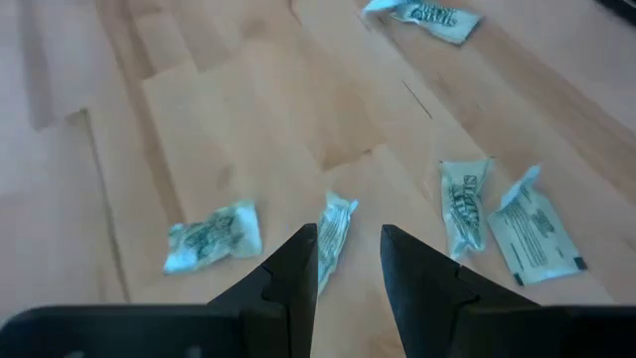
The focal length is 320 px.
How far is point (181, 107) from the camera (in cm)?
23.1
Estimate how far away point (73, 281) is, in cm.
18.7
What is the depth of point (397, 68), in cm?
22.1
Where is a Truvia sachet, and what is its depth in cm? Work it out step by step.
Location: (542, 255)
Edges: (511, 189), (552, 277)
Apparent size = √((552 - 511)² + (277 - 189)²) = 97 px
Real size ≈ 4.7 cm
Depth = focal length · real size / apparent size = 320 · 4.7 / 97 = 15.5 cm
